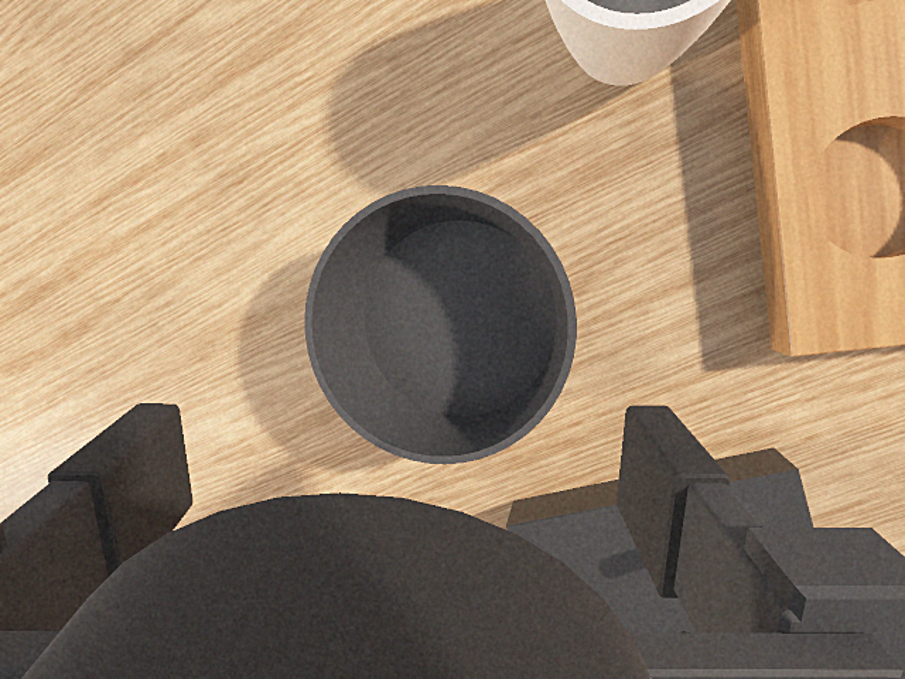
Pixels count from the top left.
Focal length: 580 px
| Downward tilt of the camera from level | 76° |
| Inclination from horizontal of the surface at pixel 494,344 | 0° |
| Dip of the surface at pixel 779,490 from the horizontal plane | 0° |
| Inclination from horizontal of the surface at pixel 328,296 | 85° |
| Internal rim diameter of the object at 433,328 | 0.091 m |
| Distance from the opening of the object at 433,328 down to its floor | 0.039 m |
